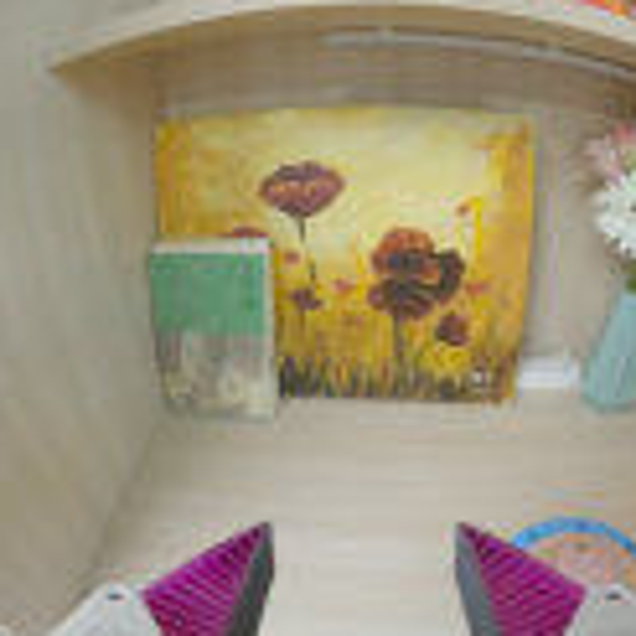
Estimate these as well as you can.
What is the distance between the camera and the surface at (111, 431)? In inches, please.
19.8 inches

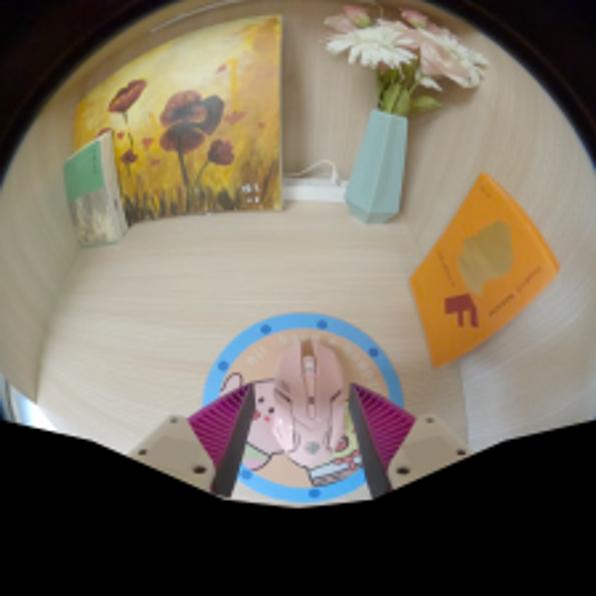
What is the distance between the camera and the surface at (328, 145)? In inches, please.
14.7 inches

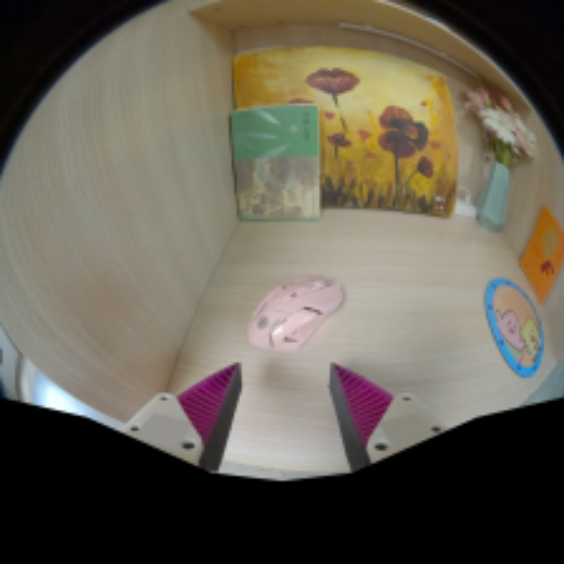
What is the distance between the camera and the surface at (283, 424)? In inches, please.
7.0 inches

